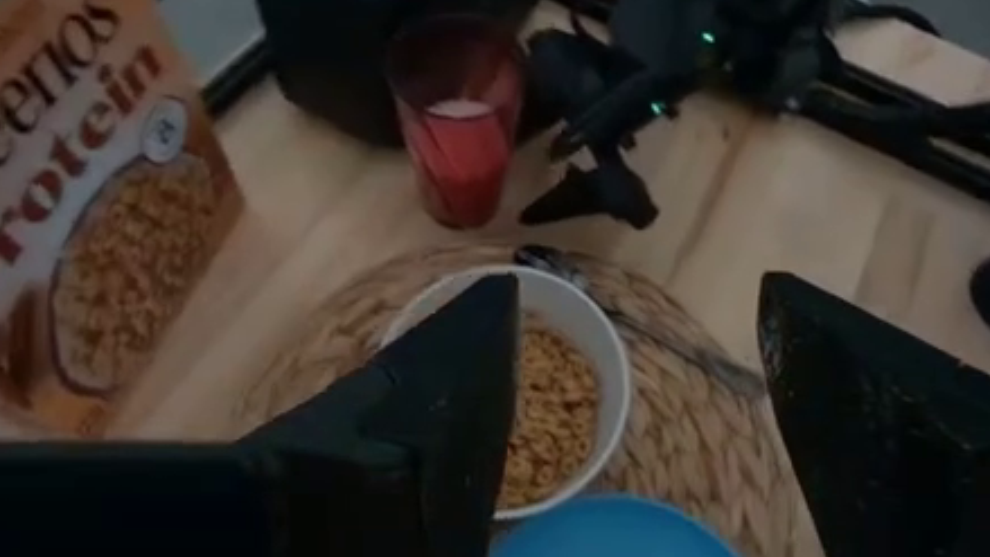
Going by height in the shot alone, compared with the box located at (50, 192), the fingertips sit lower.
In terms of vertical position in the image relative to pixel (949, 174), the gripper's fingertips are further down.
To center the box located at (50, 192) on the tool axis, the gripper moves 11 inches left and 3 inches down.
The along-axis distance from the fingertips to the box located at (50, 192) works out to 9 inches.
